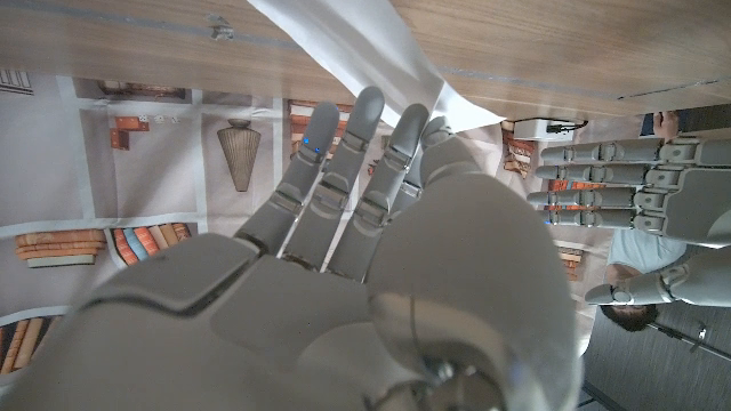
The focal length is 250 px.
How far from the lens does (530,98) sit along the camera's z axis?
0.471 metres

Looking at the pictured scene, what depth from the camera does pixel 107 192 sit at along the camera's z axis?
1.582 feet

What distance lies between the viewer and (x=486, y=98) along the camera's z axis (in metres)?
0.479

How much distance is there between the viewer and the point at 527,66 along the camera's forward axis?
1.051 feet

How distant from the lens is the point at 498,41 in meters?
0.258

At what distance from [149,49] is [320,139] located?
0.325m

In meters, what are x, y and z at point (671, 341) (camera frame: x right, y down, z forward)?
(1.623, 0.635, 1.371)

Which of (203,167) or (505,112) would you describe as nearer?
(203,167)

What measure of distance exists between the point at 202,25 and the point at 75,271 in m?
0.547

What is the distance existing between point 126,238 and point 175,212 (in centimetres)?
9.6

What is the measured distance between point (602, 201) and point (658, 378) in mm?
2003

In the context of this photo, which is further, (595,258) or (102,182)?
(595,258)

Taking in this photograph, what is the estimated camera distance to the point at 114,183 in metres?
0.483

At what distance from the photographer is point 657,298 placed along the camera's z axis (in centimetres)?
23.9

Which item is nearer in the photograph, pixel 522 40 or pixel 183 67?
pixel 522 40

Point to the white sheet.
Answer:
[377, 57]

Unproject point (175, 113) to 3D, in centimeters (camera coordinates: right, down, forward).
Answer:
(-37.7, -18.1, 49.1)

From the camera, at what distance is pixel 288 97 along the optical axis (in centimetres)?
50.9
